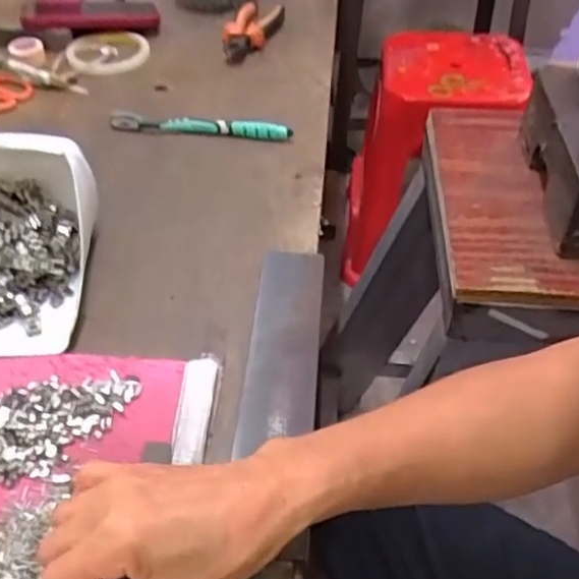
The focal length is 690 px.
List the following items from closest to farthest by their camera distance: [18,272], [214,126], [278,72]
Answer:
1. [18,272]
2. [214,126]
3. [278,72]

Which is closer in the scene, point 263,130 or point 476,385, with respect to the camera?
point 476,385

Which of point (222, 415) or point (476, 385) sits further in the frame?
point (222, 415)

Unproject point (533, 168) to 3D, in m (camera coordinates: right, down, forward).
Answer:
(0.250, -0.124, 0.705)

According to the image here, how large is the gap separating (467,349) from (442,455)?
28.4cm

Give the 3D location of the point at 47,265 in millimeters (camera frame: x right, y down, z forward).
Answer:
(-182, -18, 510)

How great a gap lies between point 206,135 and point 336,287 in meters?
0.87

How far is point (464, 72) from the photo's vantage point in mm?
1318

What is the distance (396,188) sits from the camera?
4.844 ft

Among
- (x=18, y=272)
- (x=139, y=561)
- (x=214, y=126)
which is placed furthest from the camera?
(x=214, y=126)

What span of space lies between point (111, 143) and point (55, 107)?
0.353 feet

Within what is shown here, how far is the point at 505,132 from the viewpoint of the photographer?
0.76 meters

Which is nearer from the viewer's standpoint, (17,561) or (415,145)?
(17,561)

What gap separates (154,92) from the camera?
76.3 centimetres

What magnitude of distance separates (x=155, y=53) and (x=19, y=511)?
589 millimetres

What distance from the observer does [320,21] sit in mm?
887

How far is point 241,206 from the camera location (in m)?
0.60

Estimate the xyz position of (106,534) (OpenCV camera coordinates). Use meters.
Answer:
(-0.082, 0.109, 0.309)

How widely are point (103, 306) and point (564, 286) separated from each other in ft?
1.26

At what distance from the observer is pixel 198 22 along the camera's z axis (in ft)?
2.91

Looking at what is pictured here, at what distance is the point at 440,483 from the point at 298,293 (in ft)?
0.62

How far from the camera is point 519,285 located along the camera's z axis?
23.48 inches

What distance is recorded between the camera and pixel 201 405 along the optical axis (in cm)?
44.5
